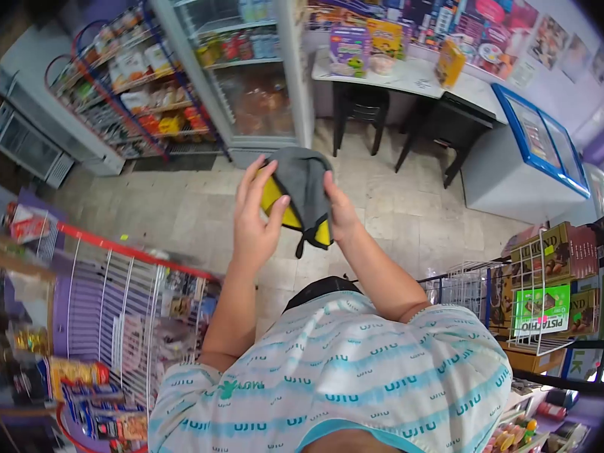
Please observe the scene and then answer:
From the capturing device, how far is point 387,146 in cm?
173.9

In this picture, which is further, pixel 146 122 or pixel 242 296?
pixel 146 122

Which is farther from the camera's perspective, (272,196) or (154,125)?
(154,125)

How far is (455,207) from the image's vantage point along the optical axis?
1.522 metres

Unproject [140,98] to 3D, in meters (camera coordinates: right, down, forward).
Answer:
(-1.058, -0.851, 1.076)

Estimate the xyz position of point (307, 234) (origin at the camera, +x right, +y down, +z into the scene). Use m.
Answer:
(0.009, 0.013, 0.355)

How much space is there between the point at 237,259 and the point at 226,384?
0.168 m

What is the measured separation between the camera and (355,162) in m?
1.719

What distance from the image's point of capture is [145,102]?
1117 mm

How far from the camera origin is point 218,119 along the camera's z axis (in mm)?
1265

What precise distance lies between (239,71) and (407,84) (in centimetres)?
90.4

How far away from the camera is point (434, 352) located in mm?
179

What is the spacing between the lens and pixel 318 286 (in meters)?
0.609

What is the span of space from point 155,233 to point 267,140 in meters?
1.182

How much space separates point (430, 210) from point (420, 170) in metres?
0.337

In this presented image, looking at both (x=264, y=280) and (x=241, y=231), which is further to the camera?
(x=264, y=280)

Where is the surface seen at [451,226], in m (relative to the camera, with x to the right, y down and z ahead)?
(1.105, -0.008, 1.469)

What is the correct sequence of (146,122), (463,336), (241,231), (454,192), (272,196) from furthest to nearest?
1. (454,192)
2. (146,122)
3. (272,196)
4. (241,231)
5. (463,336)

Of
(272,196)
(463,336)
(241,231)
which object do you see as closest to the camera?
(463,336)

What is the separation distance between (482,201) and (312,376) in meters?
1.954

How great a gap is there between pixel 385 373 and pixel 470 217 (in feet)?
5.903

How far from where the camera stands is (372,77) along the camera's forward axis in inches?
38.25

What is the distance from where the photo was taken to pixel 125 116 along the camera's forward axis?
3.973 ft
